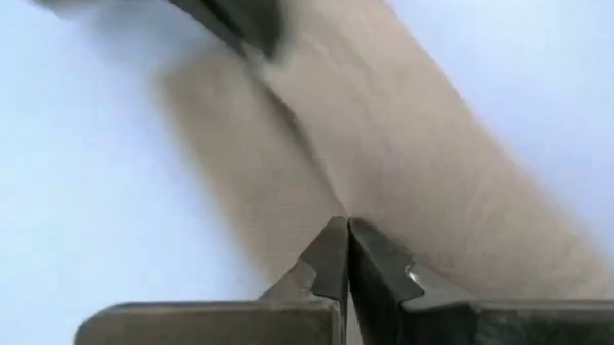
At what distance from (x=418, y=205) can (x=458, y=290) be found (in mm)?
56

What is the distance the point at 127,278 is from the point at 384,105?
134 millimetres

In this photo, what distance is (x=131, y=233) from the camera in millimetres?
154

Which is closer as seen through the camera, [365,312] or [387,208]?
[365,312]

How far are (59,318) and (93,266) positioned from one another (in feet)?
0.086

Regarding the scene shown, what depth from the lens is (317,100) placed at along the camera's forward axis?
125mm

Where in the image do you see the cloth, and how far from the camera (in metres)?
(395, 142), 0.117 metres

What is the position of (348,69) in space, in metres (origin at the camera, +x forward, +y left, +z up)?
(0.121, -0.015, 0.037)

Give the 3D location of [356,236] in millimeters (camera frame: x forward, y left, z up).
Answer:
(89, -13, -17)

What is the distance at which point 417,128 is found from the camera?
11.8 centimetres

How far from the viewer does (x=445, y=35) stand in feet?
0.544

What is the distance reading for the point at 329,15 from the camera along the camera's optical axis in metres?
0.124

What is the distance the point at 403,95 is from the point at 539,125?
0.272 feet

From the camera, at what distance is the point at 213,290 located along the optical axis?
14.6 cm

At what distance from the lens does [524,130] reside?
0.154 m

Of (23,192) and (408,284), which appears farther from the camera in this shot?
(23,192)

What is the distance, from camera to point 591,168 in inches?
5.87

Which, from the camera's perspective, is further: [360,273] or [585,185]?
[585,185]
